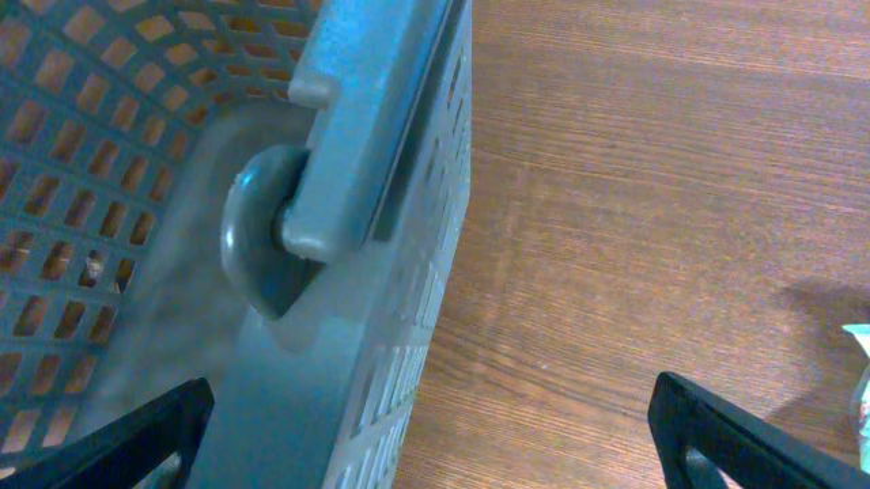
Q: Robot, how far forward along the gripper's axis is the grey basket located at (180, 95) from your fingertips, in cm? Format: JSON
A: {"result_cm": 29}
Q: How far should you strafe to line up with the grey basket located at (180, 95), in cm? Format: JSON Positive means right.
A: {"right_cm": -20}
